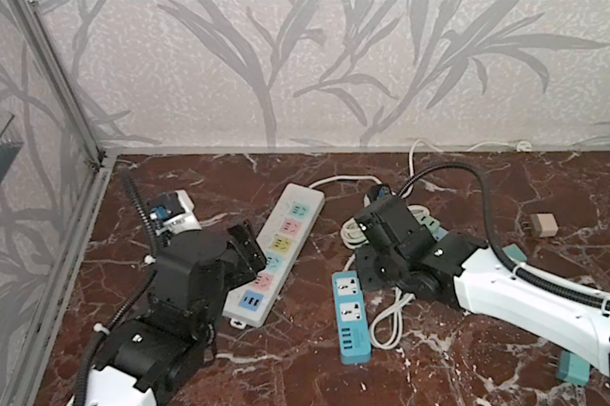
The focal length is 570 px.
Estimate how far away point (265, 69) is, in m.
1.14
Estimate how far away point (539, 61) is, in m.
1.12
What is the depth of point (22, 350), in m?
1.01
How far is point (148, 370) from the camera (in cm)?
52.9
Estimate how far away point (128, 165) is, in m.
1.23
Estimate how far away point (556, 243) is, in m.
1.10
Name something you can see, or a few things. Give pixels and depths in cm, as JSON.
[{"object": "pink adapter", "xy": [545, 226], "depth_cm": 109.7}]
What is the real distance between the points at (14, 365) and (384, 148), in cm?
83.2
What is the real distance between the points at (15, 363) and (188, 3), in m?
0.70
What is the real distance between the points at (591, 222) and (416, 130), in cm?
40.5
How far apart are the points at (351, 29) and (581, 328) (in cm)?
73.2
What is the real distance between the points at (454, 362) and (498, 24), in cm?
61.8
